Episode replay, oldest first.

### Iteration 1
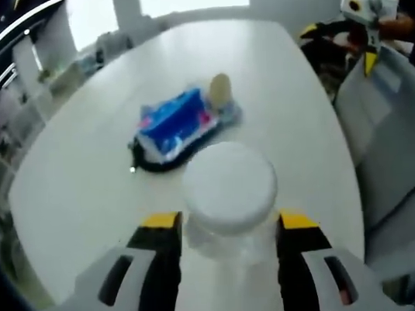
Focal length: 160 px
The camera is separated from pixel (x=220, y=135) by 30.7 cm.
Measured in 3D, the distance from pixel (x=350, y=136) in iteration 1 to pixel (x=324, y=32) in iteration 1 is 23.7 cm.

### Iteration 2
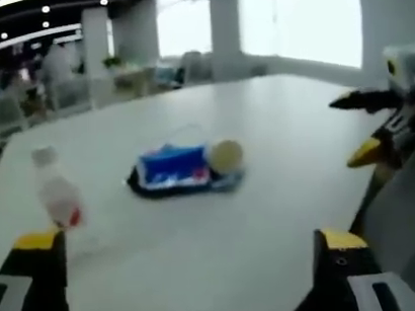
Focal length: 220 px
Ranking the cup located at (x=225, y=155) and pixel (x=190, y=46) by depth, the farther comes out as pixel (x=190, y=46).

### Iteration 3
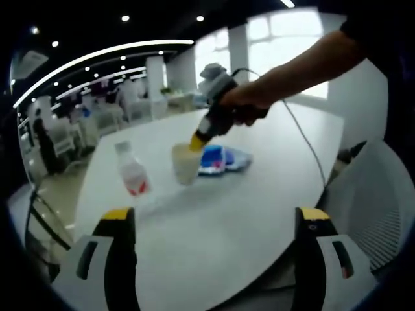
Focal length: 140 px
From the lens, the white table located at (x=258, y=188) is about 34.2 cm away.
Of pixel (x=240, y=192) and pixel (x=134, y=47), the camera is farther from pixel (x=134, y=47).

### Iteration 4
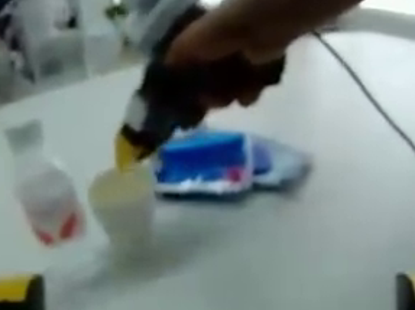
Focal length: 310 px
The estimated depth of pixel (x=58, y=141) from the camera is 60.7 cm.
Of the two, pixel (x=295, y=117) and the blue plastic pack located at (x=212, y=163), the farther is pixel (x=295, y=117).

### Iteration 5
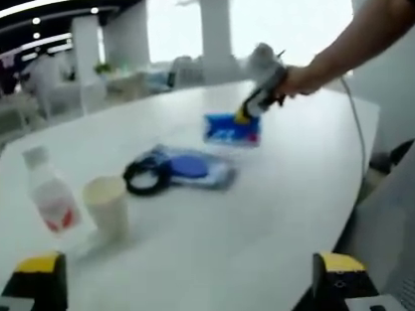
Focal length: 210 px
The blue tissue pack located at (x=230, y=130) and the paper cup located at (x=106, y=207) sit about 32.4 cm from each other.
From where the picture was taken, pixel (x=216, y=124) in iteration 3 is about 26.7 cm away.
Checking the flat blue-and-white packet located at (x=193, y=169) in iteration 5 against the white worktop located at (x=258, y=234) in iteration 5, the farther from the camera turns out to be the flat blue-and-white packet.
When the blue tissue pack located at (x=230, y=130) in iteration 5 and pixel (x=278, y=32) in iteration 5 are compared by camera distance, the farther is pixel (x=278, y=32) in iteration 5.
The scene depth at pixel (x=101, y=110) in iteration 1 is 44.9 cm.
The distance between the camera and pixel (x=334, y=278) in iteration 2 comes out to 6.6 cm.
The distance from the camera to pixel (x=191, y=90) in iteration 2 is 131.7 cm.
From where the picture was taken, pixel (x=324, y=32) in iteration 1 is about 20.5 cm away.
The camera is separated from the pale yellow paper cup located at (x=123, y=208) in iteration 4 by 28.4 cm.
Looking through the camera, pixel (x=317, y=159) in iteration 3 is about 42.9 cm away.
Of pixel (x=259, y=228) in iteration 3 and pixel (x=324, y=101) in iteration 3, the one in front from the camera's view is pixel (x=259, y=228) in iteration 3.
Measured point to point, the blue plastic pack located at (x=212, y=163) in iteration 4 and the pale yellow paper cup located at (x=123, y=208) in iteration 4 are 16.9 cm apart.
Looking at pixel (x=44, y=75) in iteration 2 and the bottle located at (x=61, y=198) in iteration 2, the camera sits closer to the bottle located at (x=61, y=198) in iteration 2.
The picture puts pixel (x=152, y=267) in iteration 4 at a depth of 30.8 cm.
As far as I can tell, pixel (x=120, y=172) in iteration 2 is 48.3 cm from the camera.
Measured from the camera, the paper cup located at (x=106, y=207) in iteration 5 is 25.2 cm away.
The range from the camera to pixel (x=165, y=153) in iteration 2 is 43.4 cm.
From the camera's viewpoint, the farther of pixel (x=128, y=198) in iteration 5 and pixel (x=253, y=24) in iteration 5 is pixel (x=253, y=24) in iteration 5.
